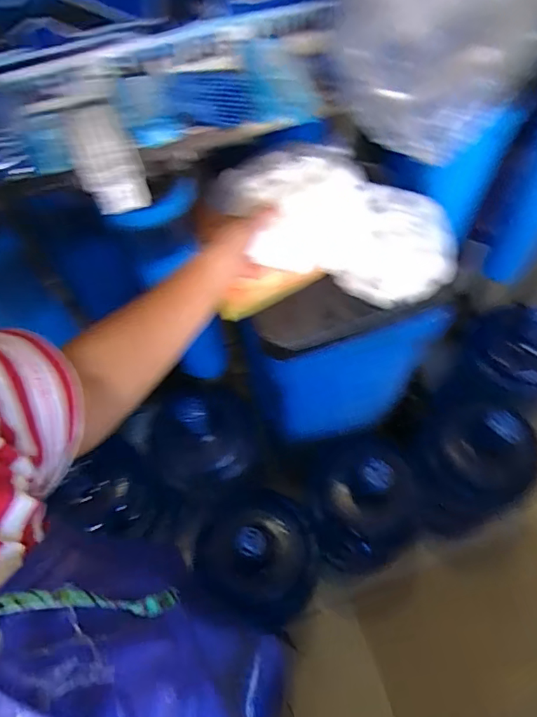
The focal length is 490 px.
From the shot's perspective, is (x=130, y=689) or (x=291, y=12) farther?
(x=291, y=12)

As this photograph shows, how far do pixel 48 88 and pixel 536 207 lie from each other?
88.5cm

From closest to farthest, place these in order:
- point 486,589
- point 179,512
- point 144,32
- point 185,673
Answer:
point 185,673 < point 144,32 < point 179,512 < point 486,589

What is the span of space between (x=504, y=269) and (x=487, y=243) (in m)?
0.11

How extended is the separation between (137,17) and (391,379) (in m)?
0.74

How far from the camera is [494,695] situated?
112.1cm

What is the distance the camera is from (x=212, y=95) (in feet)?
1.96

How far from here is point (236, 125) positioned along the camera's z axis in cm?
58.4

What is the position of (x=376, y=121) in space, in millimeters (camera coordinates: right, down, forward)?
(120, -264, 544)

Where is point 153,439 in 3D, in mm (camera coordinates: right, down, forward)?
(-254, 179, 1081)

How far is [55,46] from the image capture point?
0.53 m

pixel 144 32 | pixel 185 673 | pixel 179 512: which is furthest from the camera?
pixel 179 512

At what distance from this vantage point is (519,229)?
1.02m

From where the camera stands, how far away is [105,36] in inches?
21.17

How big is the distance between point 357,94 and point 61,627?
22.40 inches

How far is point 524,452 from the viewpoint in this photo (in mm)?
957

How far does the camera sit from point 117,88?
1.903 feet

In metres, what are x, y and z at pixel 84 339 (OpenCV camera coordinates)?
(-0.164, -0.017, 0.435)

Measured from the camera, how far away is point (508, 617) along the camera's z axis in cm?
117.9

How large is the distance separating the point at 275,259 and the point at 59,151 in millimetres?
283

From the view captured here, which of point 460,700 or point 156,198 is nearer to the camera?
point 156,198

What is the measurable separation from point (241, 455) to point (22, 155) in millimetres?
717

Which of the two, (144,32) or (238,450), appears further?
(238,450)
